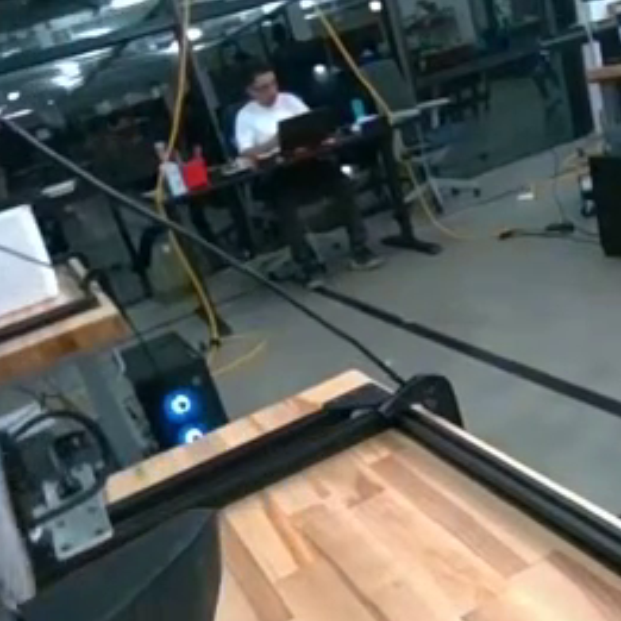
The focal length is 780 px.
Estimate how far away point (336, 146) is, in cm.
432.4
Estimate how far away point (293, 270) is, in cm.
490.4
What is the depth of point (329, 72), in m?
4.604
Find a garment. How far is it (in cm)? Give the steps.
Pixel: (258, 117)
Endpoints: (237, 138), (293, 94)
Size in the image = √((293 - 237)² + (138 - 94)²) = 71 px
True size ≈ 39.7 cm
Distance = focal length × true size / size in the image = 780 × 39.7 / 71 = 436.1 cm
